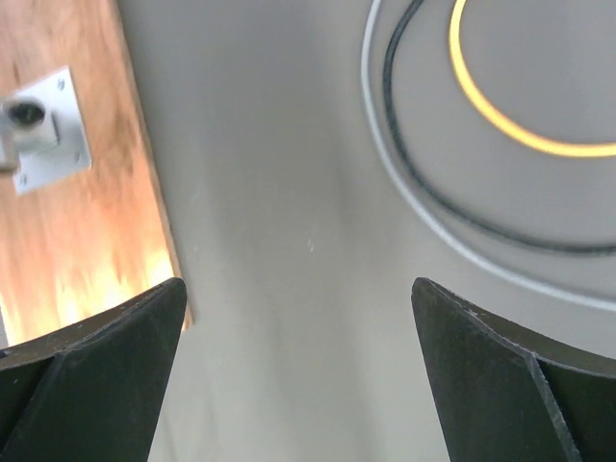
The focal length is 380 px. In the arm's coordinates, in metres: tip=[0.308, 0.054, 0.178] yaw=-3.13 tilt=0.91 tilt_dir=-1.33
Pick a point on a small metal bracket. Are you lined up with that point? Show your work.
Small metal bracket: at (43, 167)
Where the gripper would land if lowered vertically: (359, 260)
Gap right in the picture ~ -0.315 m
Gap up in the picture ~ 0.087 m
Picture right, in the arm's axes = (cos(yaw), sin(yaw)) = (cos(-3.13), sin(-3.13)) = (-1.000, -0.012)
Picture up, in the arm's axes = (-sin(yaw), cos(yaw)) = (0.012, -1.000)
Move = gap right * picture right + gap up * picture up = -0.315 * (-1.000, -0.012) + 0.087 * (0.012, -1.000) = (0.316, -0.083) m
New position = tip + move = (0.308, 0.054) + (0.316, -0.083) = (0.624, -0.029) m
Distance to move = sqrt(0.316**2 + (-0.083)**2) = 0.327 m
Lined up (within 0.02 m)? 0.327 >= 0.02, so no
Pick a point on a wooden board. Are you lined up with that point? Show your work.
Wooden board: at (87, 243)
Where the gripper would land if lowered vertically: (359, 260)
Gap right in the picture ~ -0.265 m
Gap up in the picture ~ 0.012 m
Picture right, in the arm's axes = (cos(yaw), sin(yaw)) = (cos(-3.13), sin(-3.13)) = (-1.000, -0.012)
Picture up, in the arm's axes = (-sin(yaw), cos(yaw)) = (0.012, -1.000)
Move = gap right * picture right + gap up * picture up = -0.265 * (-1.000, -0.012) + 0.012 * (0.012, -1.000) = (0.265, -0.009) m
New position = tip + move = (0.308, 0.054) + (0.265, -0.009) = (0.573, 0.045) m
Distance to move = sqrt(0.265**2 + (-0.009)**2) = 0.265 m
Lined up (within 0.02 m)? 0.265 >= 0.02, so no
